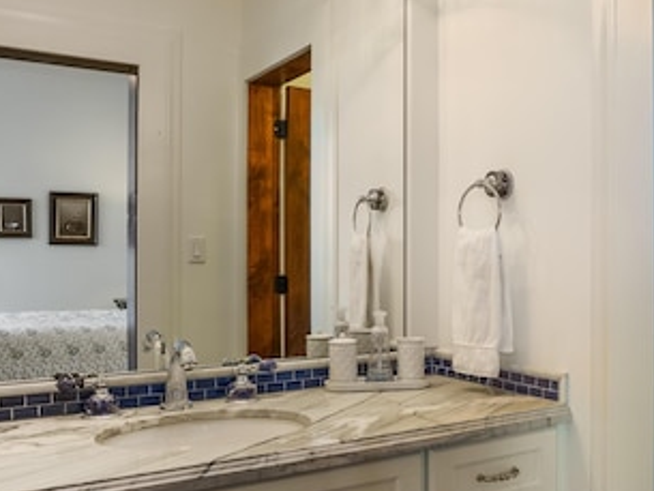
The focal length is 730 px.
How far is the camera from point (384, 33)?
6.99 feet

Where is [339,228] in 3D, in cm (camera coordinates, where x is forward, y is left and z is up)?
(210, -4, 5)

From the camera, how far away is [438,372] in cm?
209

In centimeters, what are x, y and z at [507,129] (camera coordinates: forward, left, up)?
(188, -48, 31)

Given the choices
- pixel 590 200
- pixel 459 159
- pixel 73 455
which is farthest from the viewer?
pixel 459 159

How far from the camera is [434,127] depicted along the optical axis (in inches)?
84.9

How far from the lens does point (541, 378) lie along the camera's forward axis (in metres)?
1.71

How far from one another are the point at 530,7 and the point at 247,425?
1.23 metres

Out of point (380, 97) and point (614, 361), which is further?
point (380, 97)

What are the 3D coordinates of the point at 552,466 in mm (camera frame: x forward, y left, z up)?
(1640, -528, -521)

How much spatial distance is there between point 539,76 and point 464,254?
488mm

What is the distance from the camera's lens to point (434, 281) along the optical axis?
216cm

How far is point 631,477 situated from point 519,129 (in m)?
0.89

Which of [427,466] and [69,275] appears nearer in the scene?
[427,466]

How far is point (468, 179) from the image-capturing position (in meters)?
2.04

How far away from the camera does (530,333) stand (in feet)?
5.87

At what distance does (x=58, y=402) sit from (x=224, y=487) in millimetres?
585

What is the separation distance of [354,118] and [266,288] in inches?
21.5

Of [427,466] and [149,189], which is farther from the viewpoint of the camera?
[149,189]

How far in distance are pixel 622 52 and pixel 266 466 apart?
1.13 m

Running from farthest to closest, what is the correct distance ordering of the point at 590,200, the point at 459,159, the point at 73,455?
1. the point at 459,159
2. the point at 590,200
3. the point at 73,455

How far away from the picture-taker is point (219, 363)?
1905mm

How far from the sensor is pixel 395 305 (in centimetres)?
212
